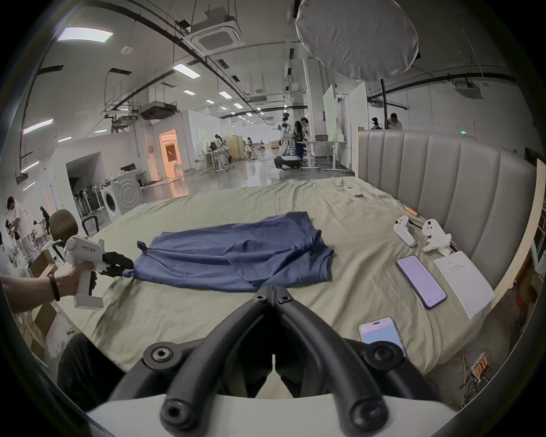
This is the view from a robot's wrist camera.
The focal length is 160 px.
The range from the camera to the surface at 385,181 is 0.73 m.
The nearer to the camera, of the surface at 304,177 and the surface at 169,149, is the surface at 304,177.
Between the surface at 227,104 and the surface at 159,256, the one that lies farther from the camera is the surface at 227,104.
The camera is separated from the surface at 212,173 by 5.47 m.
